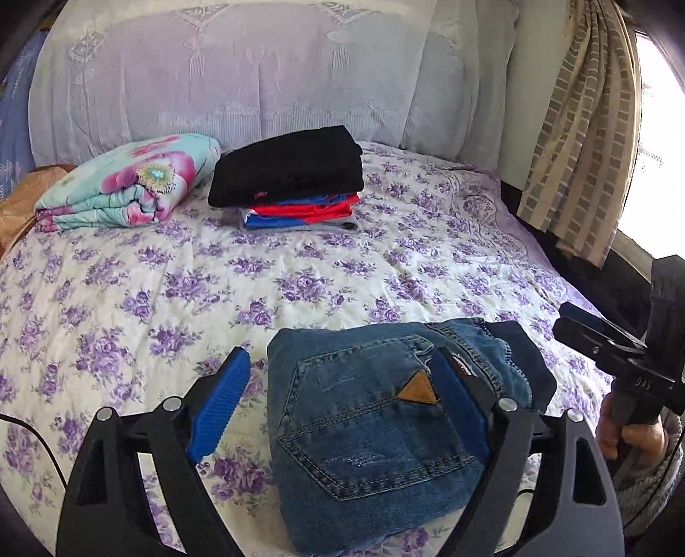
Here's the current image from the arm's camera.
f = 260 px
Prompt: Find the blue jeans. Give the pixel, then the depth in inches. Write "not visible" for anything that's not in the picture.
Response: (377, 433), 6 in

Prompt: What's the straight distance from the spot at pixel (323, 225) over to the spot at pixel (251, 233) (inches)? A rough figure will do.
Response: ~6 in

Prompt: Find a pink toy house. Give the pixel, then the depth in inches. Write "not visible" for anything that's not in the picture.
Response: not visible

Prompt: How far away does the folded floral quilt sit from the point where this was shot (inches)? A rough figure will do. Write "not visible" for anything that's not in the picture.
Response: ~14 in

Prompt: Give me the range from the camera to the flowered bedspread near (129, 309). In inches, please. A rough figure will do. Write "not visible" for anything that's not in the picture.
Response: ~9 in

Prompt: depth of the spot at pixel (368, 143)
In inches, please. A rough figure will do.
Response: ~30 in

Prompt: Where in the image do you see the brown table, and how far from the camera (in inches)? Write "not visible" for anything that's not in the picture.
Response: not visible

